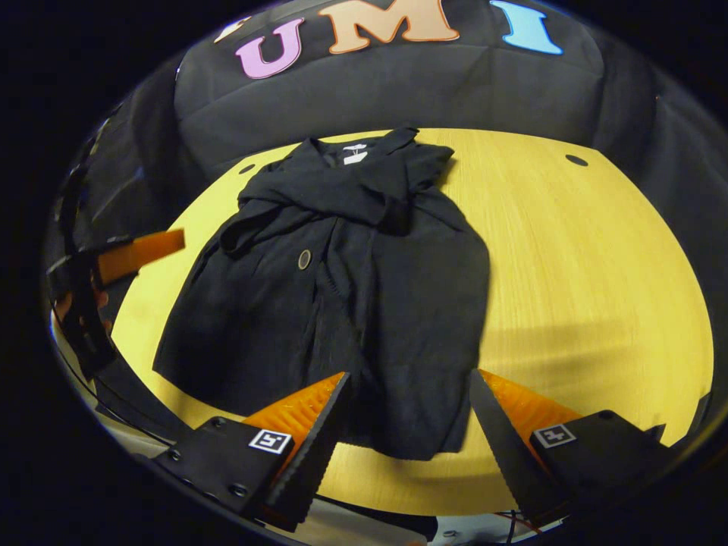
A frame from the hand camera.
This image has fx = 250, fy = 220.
**Question:** distance camera the yellow table at (591, 288)
**Answer:** 17.0cm

**Question:** is the camera less than 64cm away from the spot at pixel (189, 284)
(yes/no)
**Answer:** yes

**Question:** Range to the spot at pixel (545, 140)?
**Answer:** 43.7cm

**Question:** the depth at the spot at pixel (381, 405)?
**Answer:** 15.6cm

